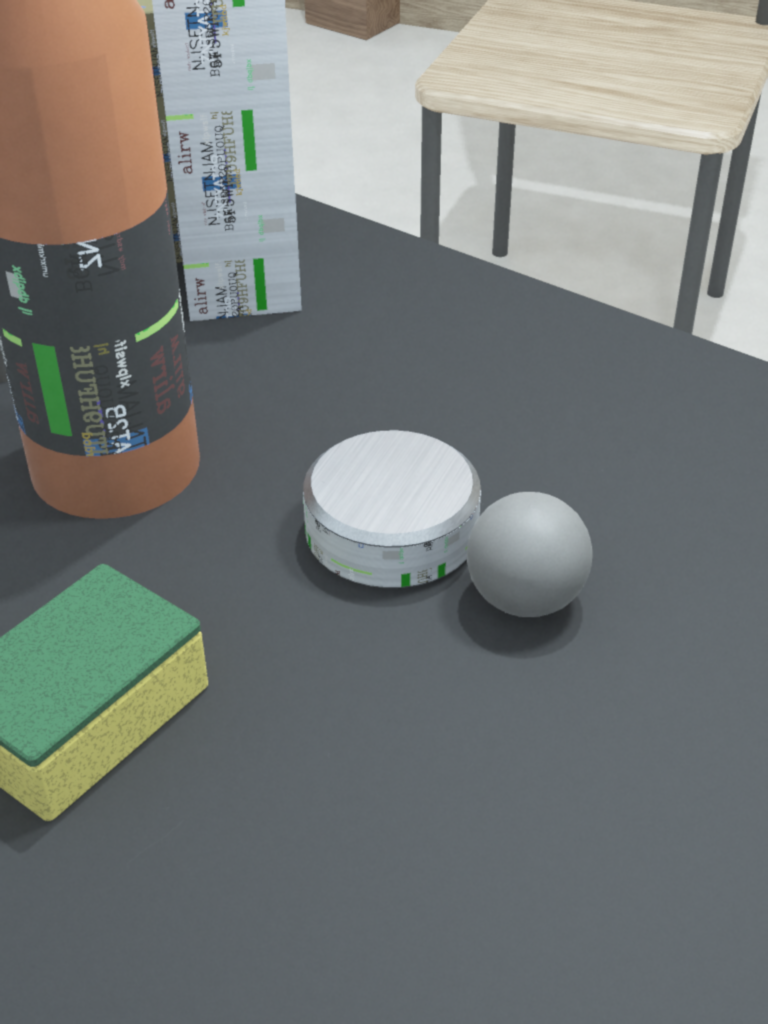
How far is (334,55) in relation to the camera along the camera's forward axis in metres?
3.020

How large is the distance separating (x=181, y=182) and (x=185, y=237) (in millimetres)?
34

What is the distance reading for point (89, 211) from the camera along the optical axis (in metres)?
0.560

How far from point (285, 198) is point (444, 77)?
1.125 metres

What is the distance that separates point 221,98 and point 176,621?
31.3 centimetres

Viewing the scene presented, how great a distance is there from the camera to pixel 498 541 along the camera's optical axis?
0.581 meters

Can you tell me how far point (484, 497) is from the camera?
678mm

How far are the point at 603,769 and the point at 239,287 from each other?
386 mm

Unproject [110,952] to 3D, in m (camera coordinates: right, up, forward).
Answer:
(-0.100, -0.161, 0.486)

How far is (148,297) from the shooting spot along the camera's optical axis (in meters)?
0.603

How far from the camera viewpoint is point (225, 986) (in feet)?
1.559

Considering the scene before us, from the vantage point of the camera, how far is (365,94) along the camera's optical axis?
2859 millimetres

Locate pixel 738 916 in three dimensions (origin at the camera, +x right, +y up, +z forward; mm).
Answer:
(132, -151, 496)

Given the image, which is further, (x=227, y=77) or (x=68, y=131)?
(x=227, y=77)

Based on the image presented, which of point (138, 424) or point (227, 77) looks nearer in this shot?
point (138, 424)

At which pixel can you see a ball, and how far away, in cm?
(529, 554), 57.6 cm

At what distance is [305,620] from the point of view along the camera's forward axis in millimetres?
613

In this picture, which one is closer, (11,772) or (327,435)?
(11,772)

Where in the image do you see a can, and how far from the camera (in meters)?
(391, 509), 0.618 meters
